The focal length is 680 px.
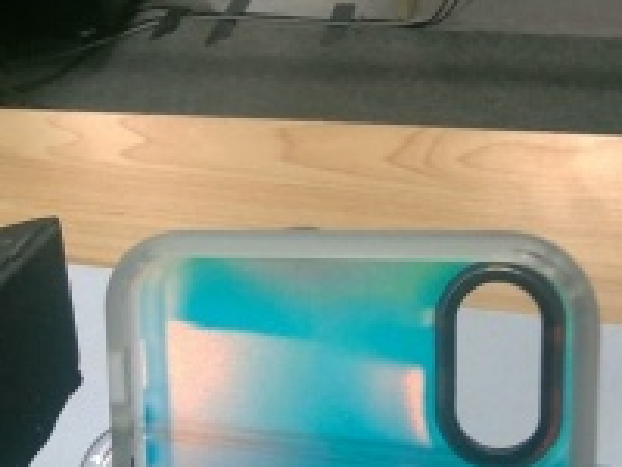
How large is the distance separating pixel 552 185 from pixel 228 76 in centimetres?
128.6

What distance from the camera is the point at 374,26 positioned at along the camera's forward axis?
151.0cm

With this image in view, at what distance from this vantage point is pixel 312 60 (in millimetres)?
1464

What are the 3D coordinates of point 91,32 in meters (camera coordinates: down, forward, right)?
(-0.441, 1.504, -0.483)

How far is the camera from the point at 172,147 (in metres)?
0.311

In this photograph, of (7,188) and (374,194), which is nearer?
(374,194)

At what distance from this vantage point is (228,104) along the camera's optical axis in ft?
4.631

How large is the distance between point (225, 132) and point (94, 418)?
0.498ft

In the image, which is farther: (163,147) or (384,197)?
(163,147)

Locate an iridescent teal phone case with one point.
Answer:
[352, 437]

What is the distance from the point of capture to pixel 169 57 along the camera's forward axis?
5.089 feet

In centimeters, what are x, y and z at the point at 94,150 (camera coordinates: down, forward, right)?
(-3.8, 31.9, -10.1)

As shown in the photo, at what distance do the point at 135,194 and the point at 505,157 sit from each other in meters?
0.157

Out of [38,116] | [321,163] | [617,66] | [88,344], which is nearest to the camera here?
[88,344]

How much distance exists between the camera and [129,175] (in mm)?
305

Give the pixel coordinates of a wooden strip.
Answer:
(275,172)

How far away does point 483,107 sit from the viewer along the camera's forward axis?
4.265 feet

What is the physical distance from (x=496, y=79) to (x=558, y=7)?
0.866 feet

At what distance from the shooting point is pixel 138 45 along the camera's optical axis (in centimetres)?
159.9
